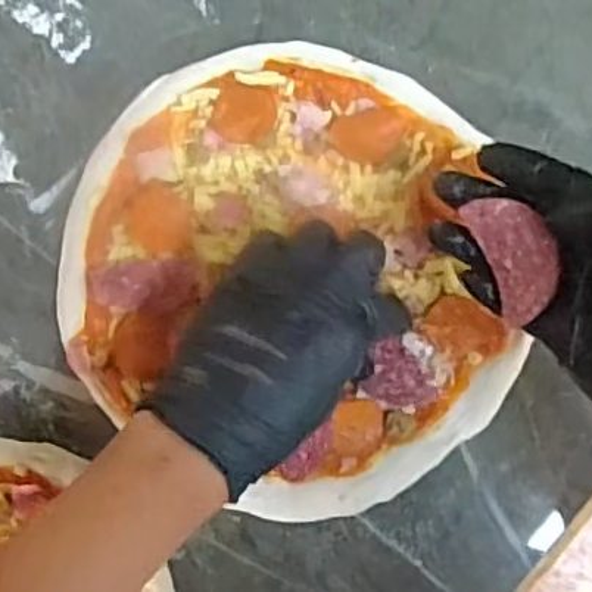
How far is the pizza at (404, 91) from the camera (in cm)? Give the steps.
Edges: (293, 42), (293, 523)
Actual size ~ 29.0 cm
Size in the image = 523 - 42 = 481 px
Focal length ~ 830 px
Depth = focal length * actual size / size in the image = 830 * 29.0 / 481 = 50.0 cm
